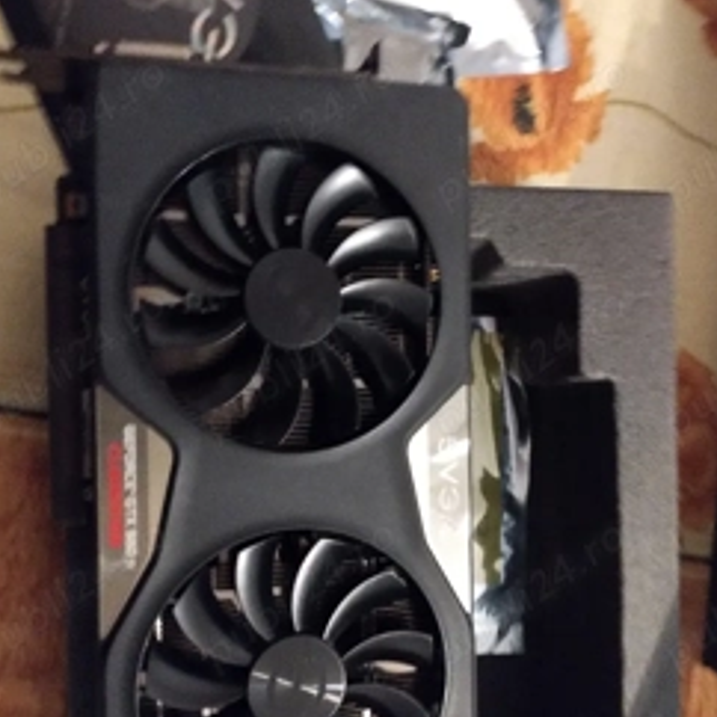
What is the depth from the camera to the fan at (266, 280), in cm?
25.0
